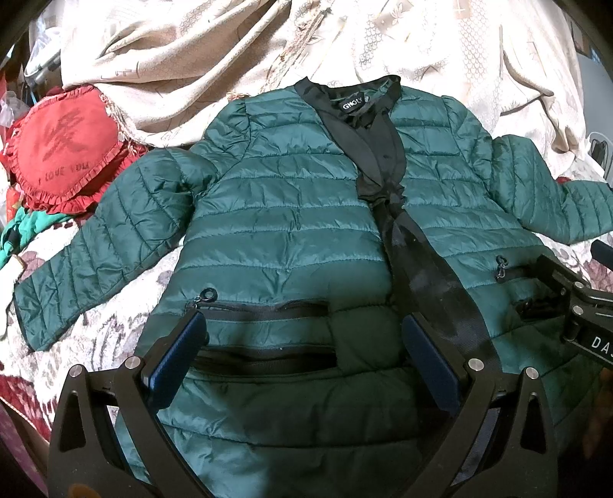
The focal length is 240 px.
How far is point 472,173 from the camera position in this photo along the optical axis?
268 millimetres

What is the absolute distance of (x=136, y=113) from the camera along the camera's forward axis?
11.99 inches

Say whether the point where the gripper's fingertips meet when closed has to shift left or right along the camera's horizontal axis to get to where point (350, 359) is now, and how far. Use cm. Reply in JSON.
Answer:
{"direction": "right", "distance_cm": 2.7}

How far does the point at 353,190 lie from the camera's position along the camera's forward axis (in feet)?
0.900

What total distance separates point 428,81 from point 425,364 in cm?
47.5

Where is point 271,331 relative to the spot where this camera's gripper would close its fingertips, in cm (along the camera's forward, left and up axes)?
(1.7, 2.1, -1.8)

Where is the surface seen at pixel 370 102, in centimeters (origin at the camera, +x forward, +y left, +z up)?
(29.8, -10.0, 22.8)

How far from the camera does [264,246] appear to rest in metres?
0.210

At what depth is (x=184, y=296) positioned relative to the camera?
16.8 cm

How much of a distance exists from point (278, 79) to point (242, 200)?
236 millimetres

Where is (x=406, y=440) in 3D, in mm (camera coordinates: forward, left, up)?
(81, -51, -95)

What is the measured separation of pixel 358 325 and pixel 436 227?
0.145m

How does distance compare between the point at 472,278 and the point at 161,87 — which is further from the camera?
the point at 161,87

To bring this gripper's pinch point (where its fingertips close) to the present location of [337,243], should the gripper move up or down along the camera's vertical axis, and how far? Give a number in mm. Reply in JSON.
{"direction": "up", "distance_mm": 41}

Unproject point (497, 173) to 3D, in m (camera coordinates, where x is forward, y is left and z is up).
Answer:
(0.251, -0.291, 0.117)

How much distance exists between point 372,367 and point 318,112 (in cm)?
32.9

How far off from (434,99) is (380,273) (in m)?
0.334

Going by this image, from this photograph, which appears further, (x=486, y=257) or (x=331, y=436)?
(x=486, y=257)

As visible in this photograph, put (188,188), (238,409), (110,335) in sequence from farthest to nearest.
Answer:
(188,188)
(110,335)
(238,409)

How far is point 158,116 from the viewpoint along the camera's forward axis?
12.73 inches

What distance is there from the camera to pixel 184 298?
0.166 metres

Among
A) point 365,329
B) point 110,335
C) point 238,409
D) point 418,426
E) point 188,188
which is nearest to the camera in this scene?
point 418,426

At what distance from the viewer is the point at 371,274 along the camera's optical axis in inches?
6.95

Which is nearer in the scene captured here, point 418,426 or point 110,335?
point 418,426

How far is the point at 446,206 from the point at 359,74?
27.9 cm

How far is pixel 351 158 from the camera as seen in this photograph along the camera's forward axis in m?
0.299

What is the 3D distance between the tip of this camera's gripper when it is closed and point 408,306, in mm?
73
